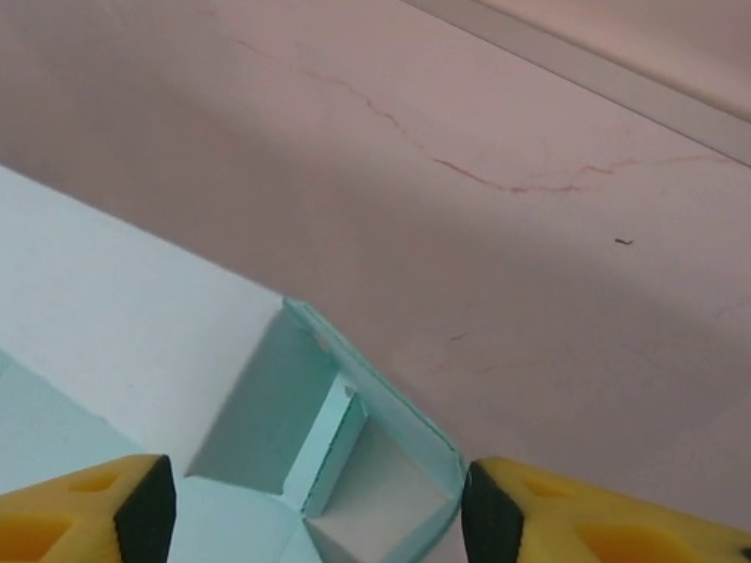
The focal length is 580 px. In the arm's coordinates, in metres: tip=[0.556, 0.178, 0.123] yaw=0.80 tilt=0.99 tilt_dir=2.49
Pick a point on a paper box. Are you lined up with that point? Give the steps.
Paper box: at (318, 483)
Spot straight below the gripper: (374, 541)
Error right in the image ≈ -0.017 m
Error up in the image ≈ 0.017 m
Image right, in the arm's axes = (cos(yaw), sin(yaw)) = (cos(0.80), sin(0.80)) = (0.697, 0.717)
Image up, in the arm's axes = (-sin(yaw), cos(yaw)) = (-0.717, 0.697)
Move = error right * image right + error up * image up = -0.017 * (0.697, 0.717) + 0.017 * (-0.717, 0.697) = (-0.024, 0.000) m
Target = tip + move = (0.556, 0.178) + (-0.024, 0.000) = (0.532, 0.178) m
Distance to move = sqrt((-0.024)^2 + 0.000^2) = 0.024 m
Lined up (within 0.02 m)? 0.024 >= 0.02, so no
